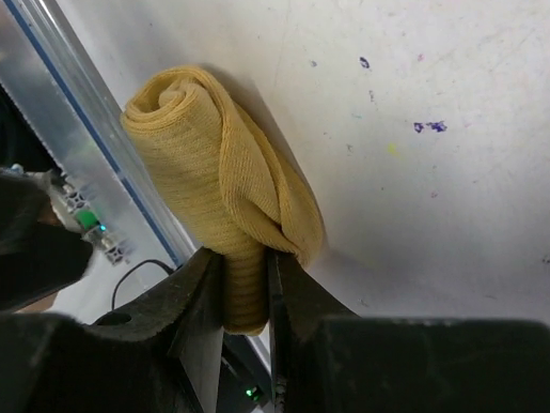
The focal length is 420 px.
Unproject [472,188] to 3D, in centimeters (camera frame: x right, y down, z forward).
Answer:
(3.4, -0.3, 7.4)

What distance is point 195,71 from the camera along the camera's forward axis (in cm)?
11.0

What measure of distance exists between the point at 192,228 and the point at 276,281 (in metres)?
0.03

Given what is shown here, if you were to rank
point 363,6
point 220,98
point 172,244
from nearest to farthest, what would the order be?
1. point 363,6
2. point 220,98
3. point 172,244

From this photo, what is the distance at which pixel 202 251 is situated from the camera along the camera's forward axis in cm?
12.0

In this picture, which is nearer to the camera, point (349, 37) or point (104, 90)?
point (349, 37)

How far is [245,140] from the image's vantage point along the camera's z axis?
0.10m

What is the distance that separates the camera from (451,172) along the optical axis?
0.247ft

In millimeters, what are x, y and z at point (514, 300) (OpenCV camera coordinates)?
(46, 18, 83)

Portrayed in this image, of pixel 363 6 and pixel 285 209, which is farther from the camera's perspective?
pixel 285 209

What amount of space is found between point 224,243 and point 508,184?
0.243 feet

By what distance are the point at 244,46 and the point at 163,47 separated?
4.6 centimetres

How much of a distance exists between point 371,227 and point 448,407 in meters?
0.08

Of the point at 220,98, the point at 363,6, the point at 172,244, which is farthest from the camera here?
the point at 172,244

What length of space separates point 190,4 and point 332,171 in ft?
0.18

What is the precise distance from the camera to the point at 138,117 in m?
0.10

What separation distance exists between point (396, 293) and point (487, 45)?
0.07 m

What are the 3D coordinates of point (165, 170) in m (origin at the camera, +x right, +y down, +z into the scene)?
(-0.029, -0.010, 0.111)

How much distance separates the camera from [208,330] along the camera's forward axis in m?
0.09

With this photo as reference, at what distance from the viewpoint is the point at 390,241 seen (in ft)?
0.33

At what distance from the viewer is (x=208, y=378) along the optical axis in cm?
9.2

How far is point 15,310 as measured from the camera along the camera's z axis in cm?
11.6

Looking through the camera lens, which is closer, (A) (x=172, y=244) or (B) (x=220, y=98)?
(B) (x=220, y=98)
